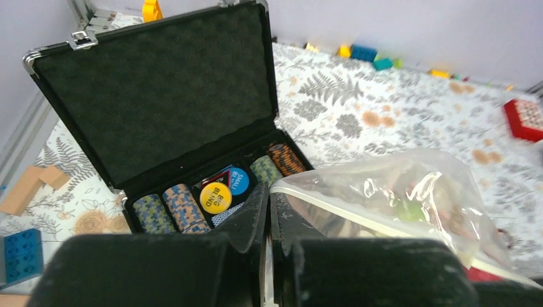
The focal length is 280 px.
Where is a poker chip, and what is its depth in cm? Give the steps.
Location: (150, 210)
Edges: (140, 223), (165, 211)
Apparent size = sqrt((165 - 140)^2 + (223 - 211)^2) = 28 px
Actual size ≈ 3.7 cm
Distance = focal length * actual size / apparent size = 280 * 3.7 / 28 = 37.0 cm
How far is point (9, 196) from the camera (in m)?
0.399
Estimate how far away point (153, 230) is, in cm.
38.2
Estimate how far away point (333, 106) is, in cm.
60.4
